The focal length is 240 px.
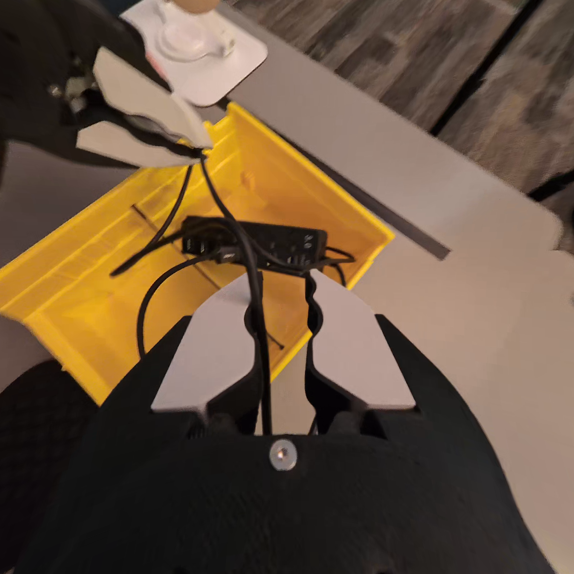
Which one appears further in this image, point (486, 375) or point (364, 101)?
point (364, 101)

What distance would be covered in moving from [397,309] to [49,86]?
356 millimetres

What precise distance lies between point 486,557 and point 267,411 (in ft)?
0.326

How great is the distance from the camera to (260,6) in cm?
144.3

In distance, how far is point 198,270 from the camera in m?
0.300

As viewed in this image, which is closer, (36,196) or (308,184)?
(308,184)

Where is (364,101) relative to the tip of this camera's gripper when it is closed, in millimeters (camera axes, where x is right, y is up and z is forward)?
(127, 293, 245)

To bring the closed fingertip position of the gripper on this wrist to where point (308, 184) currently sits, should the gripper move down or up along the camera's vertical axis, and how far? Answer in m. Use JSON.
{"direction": "up", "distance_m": 0.098}

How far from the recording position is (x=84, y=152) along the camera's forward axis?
0.552 ft

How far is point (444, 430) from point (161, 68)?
0.532m

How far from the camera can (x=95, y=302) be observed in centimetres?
27.8

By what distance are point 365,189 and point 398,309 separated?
0.178 metres

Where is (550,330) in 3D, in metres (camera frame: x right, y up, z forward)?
(0.383, -0.063, 0.350)

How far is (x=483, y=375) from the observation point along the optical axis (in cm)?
30.1

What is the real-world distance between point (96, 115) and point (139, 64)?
0.145 feet

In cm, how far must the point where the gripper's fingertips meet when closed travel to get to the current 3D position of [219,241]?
13.7

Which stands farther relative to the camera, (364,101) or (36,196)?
(364,101)

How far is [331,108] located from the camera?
0.382 meters

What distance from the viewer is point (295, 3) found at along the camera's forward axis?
57.92 inches

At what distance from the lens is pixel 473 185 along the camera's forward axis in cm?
36.6

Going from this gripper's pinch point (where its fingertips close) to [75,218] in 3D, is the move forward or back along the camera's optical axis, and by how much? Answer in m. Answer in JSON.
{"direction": "forward", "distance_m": 0.058}

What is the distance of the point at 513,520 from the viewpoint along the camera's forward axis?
1.76 inches

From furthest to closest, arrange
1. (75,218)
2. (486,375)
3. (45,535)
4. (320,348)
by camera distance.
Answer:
(486,375) > (75,218) > (320,348) > (45,535)

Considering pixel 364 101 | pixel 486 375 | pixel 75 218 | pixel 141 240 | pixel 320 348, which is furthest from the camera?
pixel 364 101

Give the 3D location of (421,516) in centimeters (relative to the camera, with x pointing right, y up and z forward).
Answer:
(2.4, -4.0, 4.2)

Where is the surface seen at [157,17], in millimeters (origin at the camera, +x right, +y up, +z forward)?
(-212, 439, 392)

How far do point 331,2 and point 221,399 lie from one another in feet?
7.599
